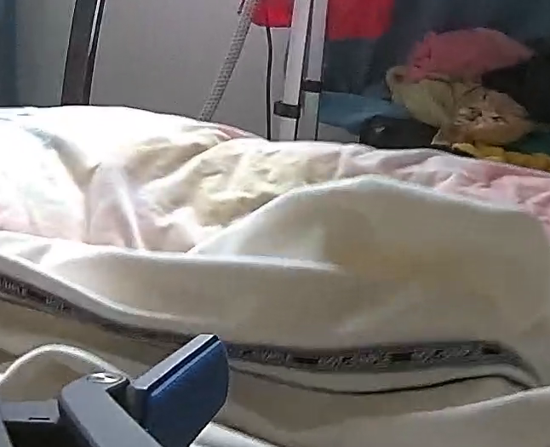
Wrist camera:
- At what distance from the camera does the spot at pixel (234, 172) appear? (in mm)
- The depth is 641 mm.
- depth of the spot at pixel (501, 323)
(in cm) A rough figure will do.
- Depth: 39 cm.
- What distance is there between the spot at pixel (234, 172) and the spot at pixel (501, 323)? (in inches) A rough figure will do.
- 13 in or so.
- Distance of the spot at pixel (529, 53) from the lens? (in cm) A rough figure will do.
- The depth is 151 cm.
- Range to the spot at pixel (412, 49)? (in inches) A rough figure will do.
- About 65 in.
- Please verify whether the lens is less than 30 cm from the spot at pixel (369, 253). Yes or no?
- No.
